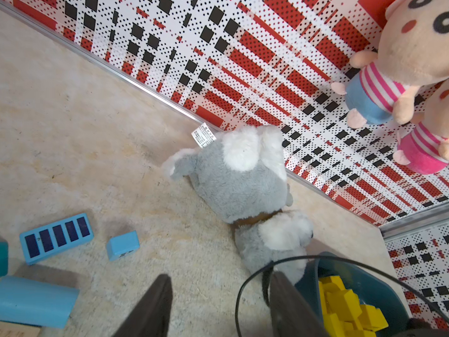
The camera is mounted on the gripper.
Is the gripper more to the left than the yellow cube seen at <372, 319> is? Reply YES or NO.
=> YES.
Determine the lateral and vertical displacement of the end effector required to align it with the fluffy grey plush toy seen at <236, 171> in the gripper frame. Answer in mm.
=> Right 23 millimetres / down 53 millimetres.
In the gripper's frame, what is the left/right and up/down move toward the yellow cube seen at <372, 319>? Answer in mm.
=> Right 246 millimetres / down 276 millimetres.
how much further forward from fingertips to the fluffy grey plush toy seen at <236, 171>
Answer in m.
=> 0.194 metres.
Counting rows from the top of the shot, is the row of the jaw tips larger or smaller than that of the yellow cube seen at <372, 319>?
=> Smaller.
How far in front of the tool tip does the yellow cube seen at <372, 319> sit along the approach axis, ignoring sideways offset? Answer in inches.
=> 5.3 inches.
